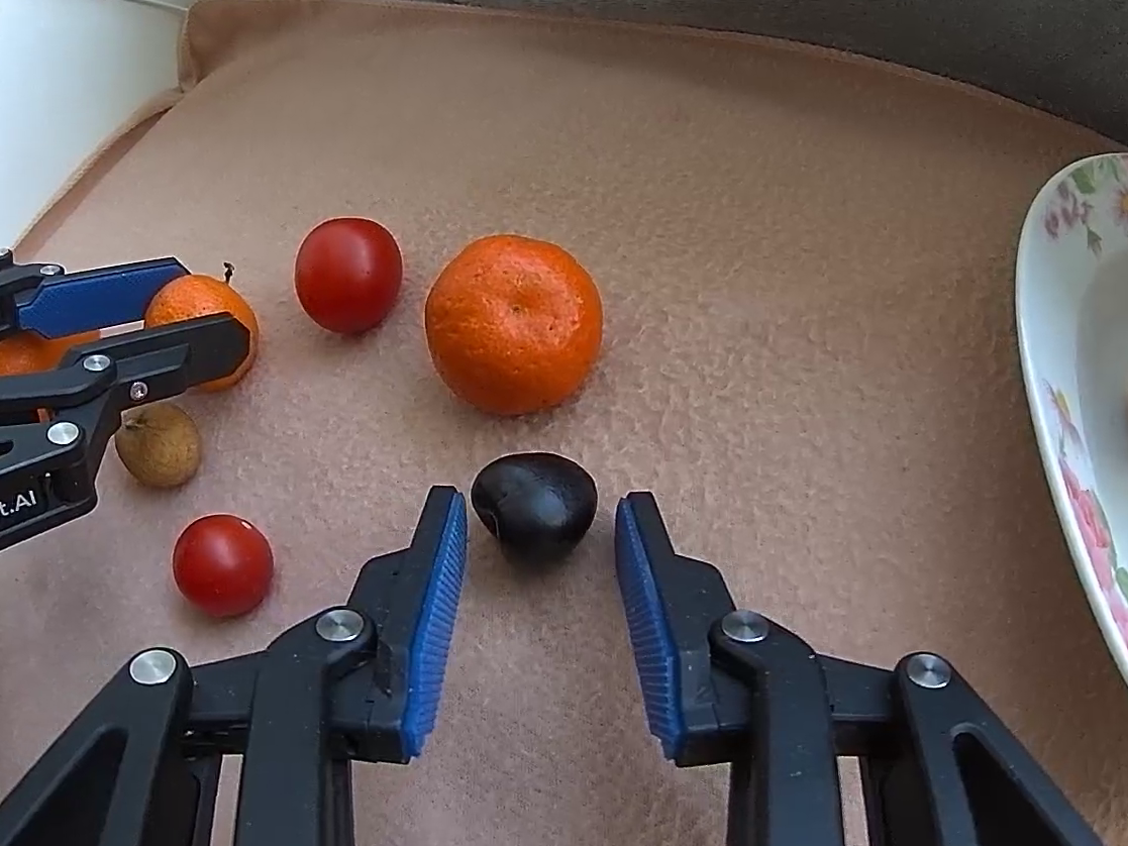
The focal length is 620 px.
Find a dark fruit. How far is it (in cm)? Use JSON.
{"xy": [531, 499], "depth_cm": 11.5}
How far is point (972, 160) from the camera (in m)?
0.154
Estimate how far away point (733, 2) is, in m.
0.181
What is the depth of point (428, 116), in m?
0.229
